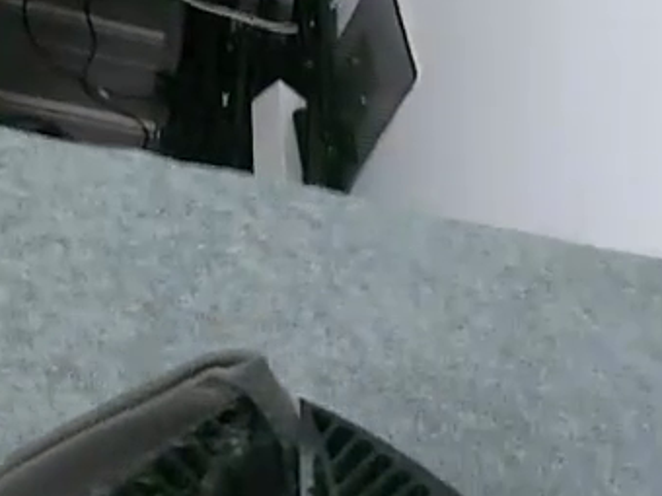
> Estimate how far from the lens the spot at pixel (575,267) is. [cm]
around 54.5 cm
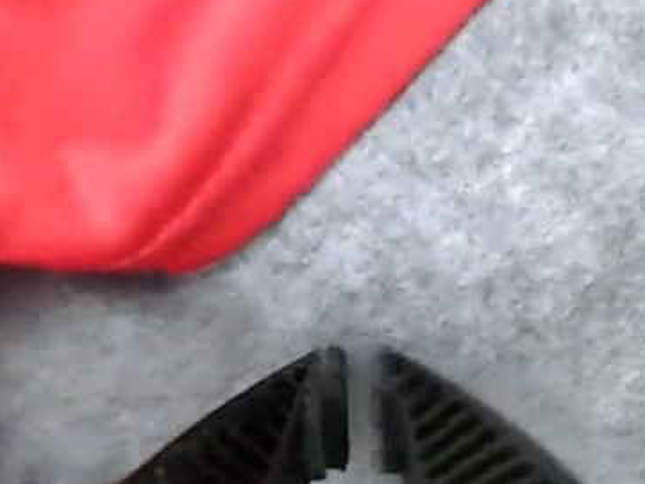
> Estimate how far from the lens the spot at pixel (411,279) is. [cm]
around 12.2 cm
